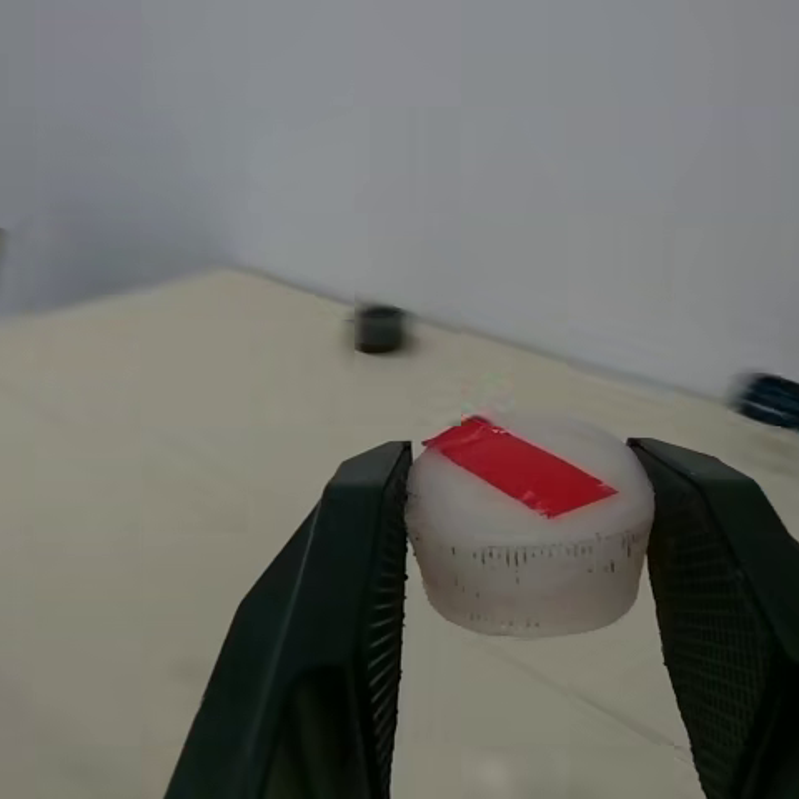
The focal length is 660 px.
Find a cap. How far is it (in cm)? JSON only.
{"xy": [528, 521], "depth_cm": 8.2}
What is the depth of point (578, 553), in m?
0.080
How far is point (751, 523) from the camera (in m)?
0.072
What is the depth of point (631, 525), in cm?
8.2
